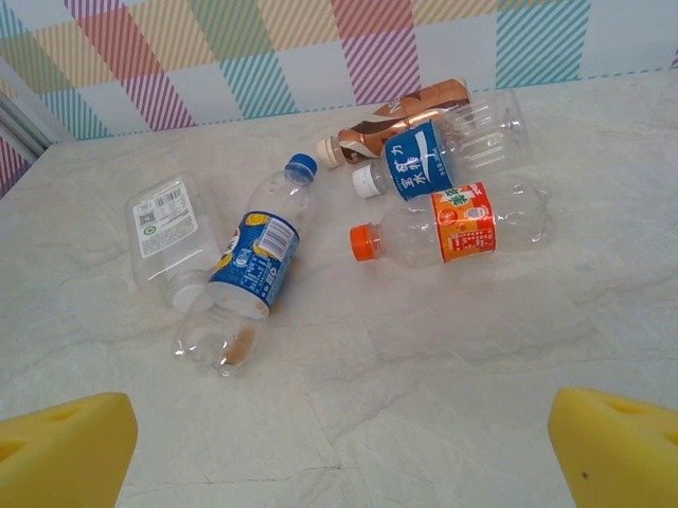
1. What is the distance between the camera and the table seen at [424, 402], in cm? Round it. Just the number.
29
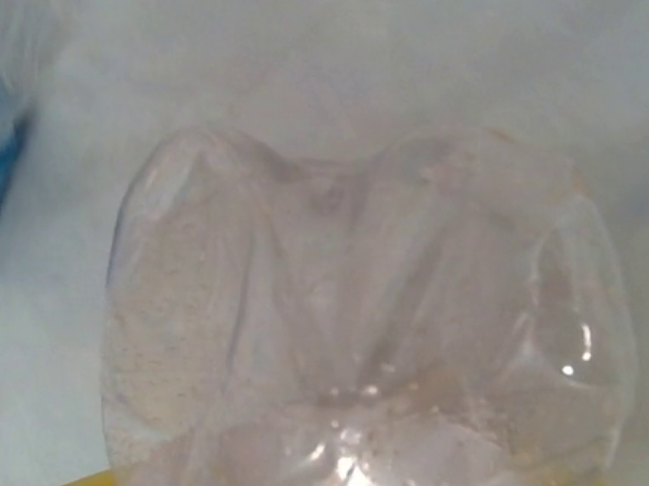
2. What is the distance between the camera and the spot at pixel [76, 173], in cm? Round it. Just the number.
14
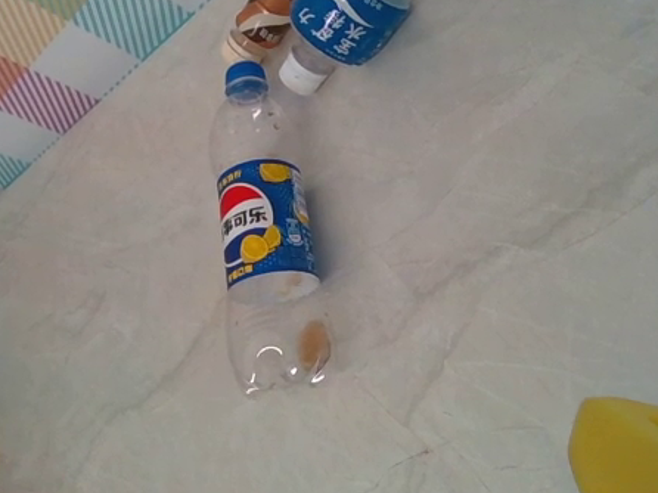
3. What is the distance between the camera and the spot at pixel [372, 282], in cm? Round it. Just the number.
35
